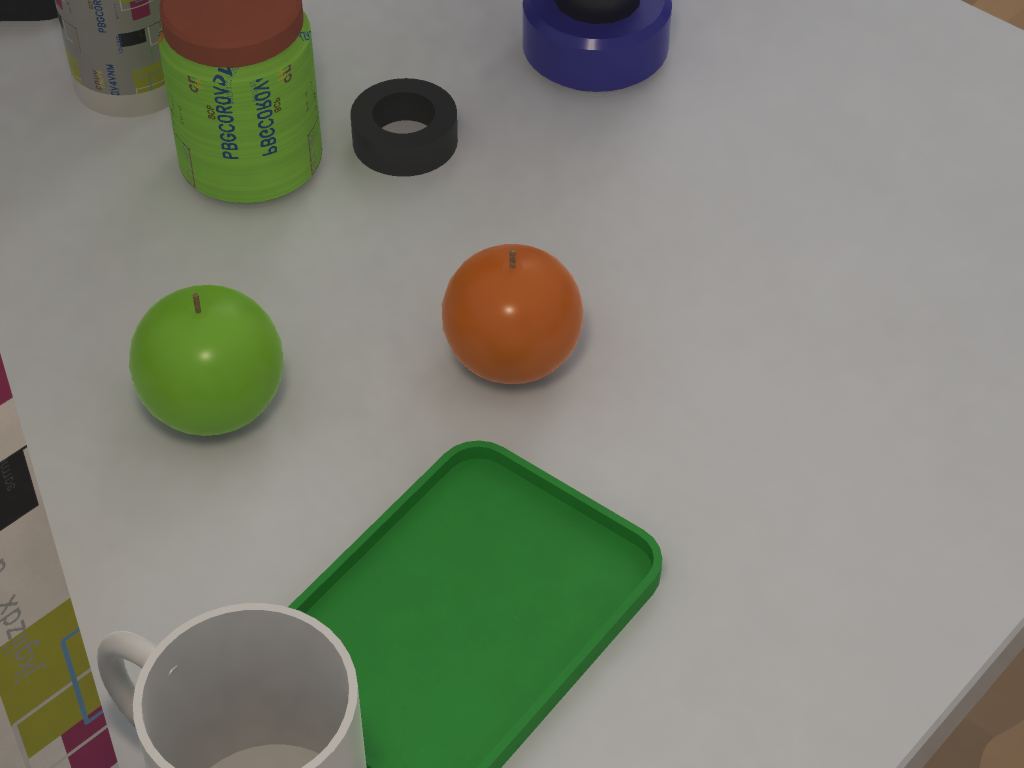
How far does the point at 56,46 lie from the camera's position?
3.497ft

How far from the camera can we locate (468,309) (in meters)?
0.868

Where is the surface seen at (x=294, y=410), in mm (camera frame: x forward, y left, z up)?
(894, 98, -12)

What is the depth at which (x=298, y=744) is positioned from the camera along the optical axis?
0.772 metres

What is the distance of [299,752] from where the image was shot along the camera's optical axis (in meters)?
0.771

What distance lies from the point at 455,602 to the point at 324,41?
0.380 meters

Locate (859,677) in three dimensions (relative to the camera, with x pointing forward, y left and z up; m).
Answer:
(0.799, -0.141, -0.119)

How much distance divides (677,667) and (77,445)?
0.286 meters

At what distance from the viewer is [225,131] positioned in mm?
941

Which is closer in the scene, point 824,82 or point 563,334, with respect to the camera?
point 563,334

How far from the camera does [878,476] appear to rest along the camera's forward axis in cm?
86.8

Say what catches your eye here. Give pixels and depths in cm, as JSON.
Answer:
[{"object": "mug", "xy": [239, 691], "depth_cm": 74.3}, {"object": "jar", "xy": [241, 95], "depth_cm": 92.5}]

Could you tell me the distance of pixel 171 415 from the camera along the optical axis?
0.853 metres

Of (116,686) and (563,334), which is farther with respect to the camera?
(563,334)

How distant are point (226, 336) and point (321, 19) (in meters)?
0.298

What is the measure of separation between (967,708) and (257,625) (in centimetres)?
30.1

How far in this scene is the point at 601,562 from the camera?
2.735 ft

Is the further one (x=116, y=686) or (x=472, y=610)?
(x=472, y=610)
